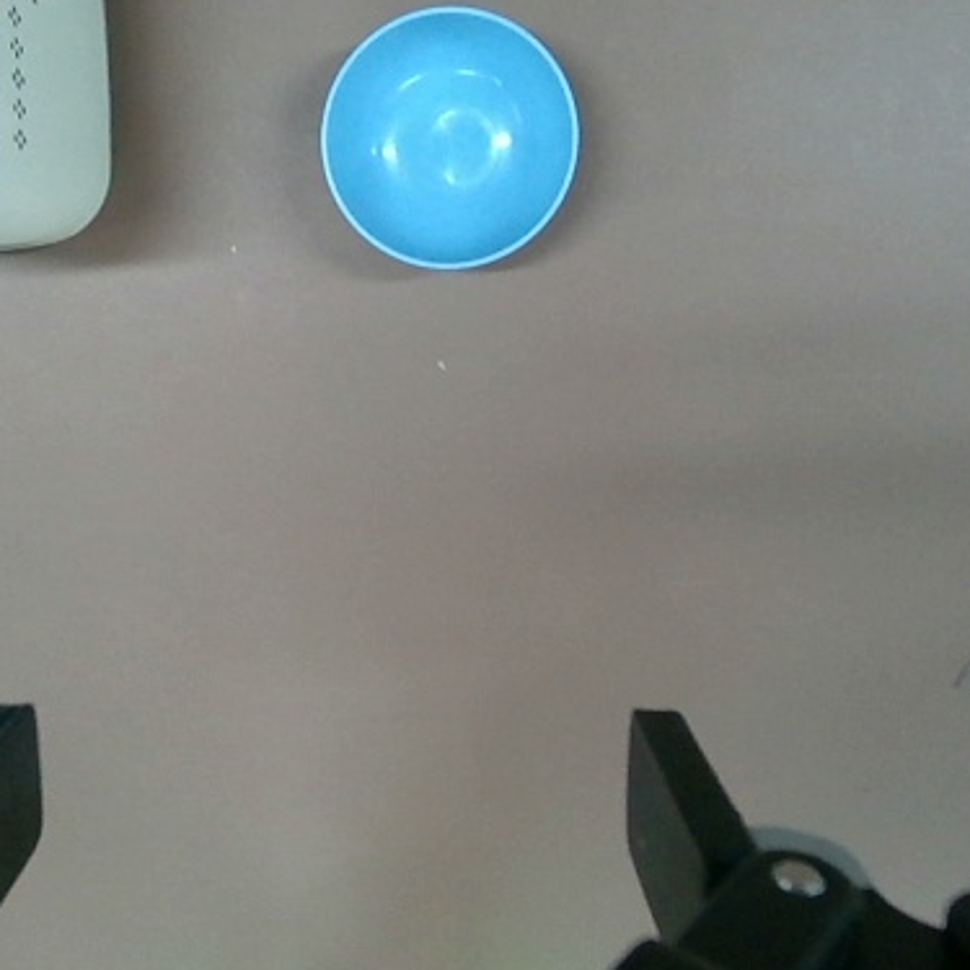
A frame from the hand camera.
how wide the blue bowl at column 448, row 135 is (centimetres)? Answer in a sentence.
Side to side, the width of the blue bowl at column 448, row 135 is about 13.7 cm.
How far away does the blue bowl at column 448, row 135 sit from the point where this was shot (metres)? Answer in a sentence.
The blue bowl at column 448, row 135 has a depth from the camera of 0.569 m.
